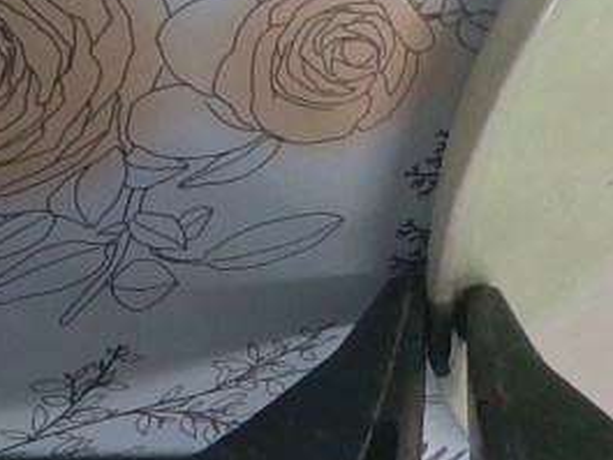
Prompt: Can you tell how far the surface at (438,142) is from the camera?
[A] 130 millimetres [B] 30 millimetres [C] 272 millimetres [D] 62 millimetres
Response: A

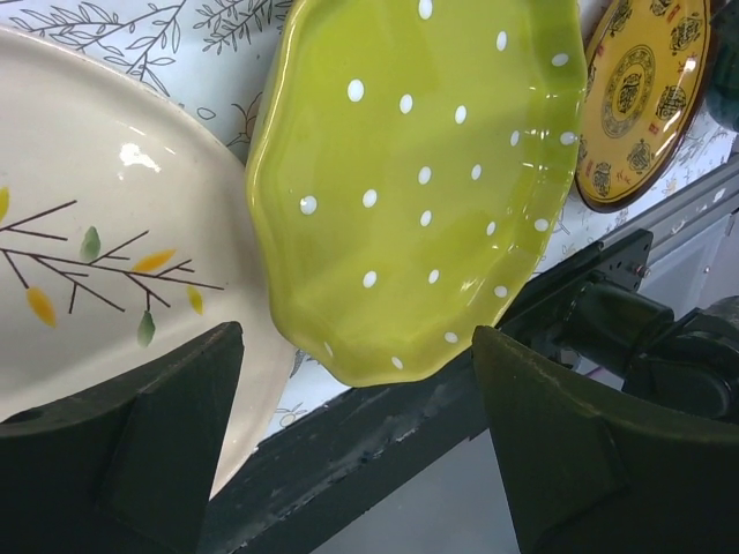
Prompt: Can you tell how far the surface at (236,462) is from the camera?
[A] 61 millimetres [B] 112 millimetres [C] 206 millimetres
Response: C

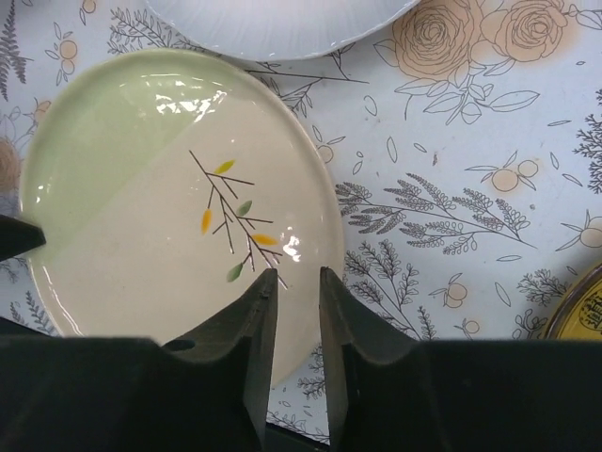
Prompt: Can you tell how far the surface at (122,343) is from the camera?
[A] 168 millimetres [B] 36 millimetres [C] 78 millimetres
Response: B

